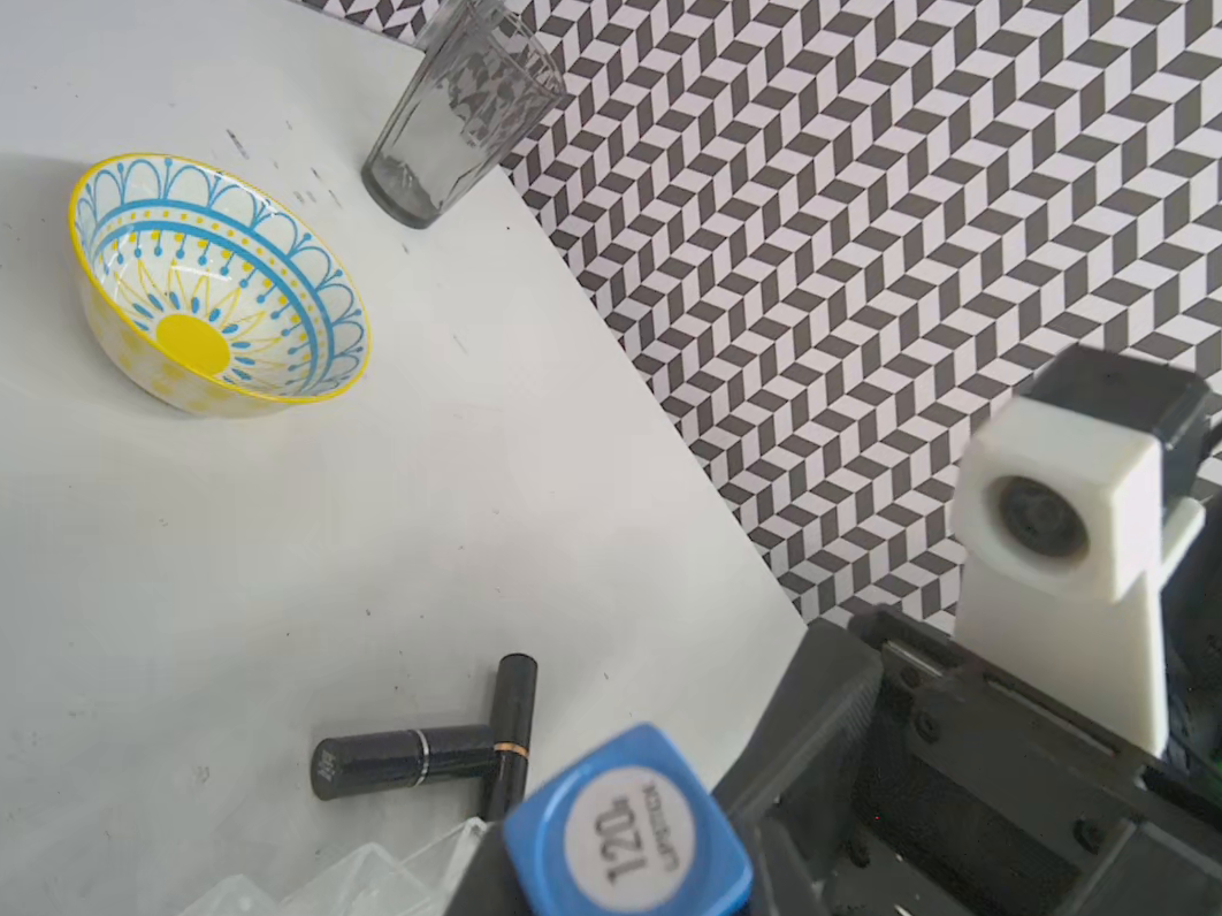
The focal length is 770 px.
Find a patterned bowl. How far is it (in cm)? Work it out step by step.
Pixel: (222, 302)
Opposite edges: (84, 305), (334, 257)
Size in pixels = sqrt((334 - 84)**2 + (305 - 257)**2) = 255 px
Physical size ~ 11.6 cm
Depth = focal length * physical size / size in pixels = 770 * 11.6 / 255 = 35.0 cm
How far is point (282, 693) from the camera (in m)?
0.299
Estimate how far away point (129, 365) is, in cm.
30.2
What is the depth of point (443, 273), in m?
0.565
